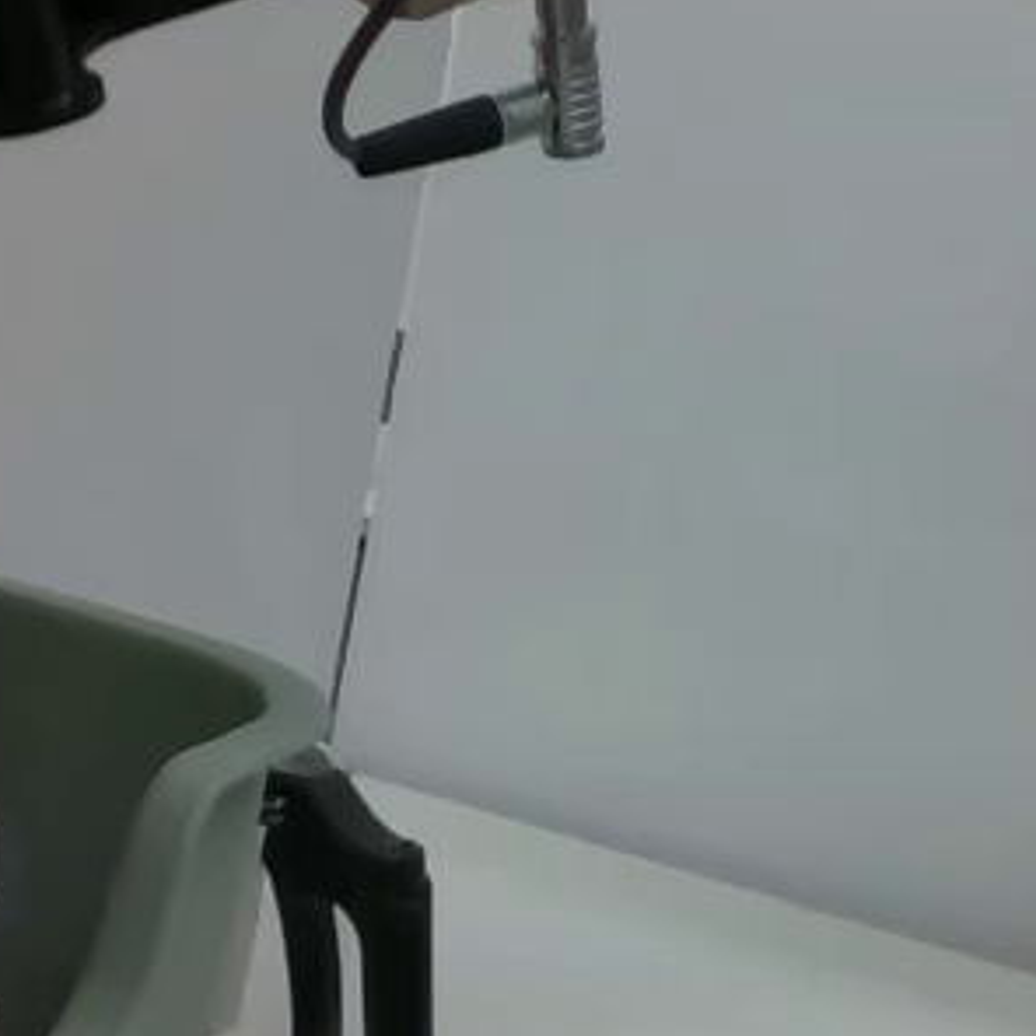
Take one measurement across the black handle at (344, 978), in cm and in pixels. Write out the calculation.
Physical size: about 3.8 cm
Edges: (293, 983), (433, 972)
Size in the image = sqrt((433 - 293)^2 + (983 - 972)^2) = 140 px
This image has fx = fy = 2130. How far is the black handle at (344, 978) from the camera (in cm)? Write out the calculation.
Distance = focal length * physical size / size in the image = 2130 * 3.8 / 140 = 57.8 cm
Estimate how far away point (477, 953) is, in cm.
79.3
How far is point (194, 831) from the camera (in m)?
0.279
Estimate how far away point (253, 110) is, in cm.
79.9
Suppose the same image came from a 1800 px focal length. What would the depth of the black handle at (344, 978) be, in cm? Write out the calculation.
Distance = focal length * physical size / size in the image = 1800 * 3.8 / 140 = 48.9 cm
